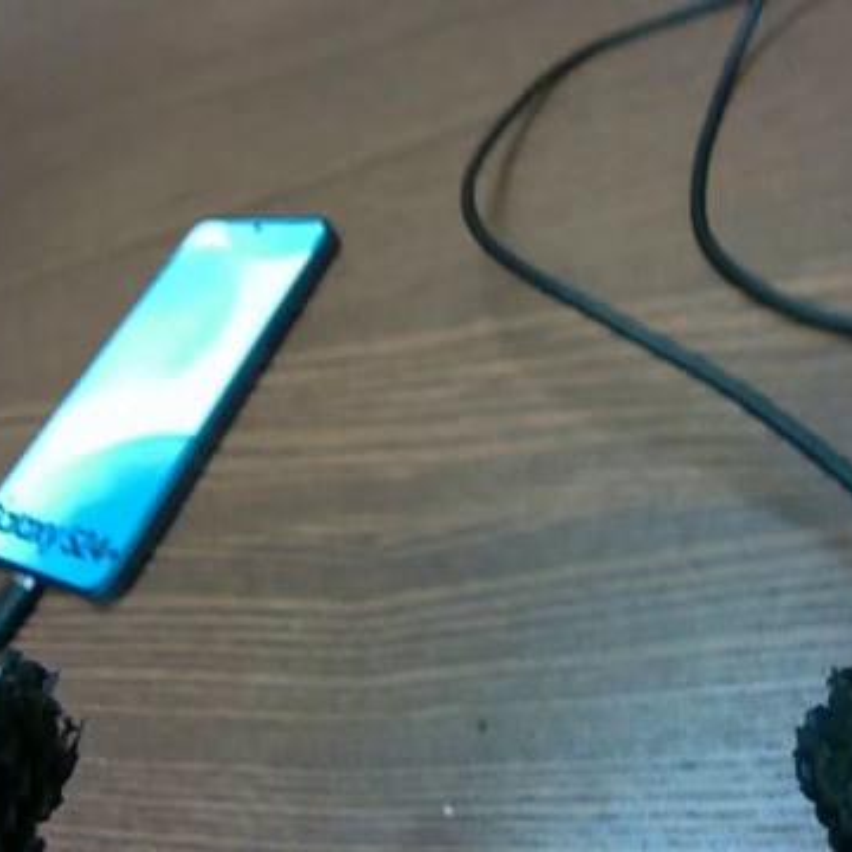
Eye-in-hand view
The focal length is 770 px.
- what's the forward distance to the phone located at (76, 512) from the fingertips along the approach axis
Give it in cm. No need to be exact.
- Approximately 14 cm
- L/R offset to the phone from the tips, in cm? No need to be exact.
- Left 12 cm
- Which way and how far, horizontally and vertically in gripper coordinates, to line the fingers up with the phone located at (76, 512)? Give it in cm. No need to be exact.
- Left 12 cm; down 6 cm
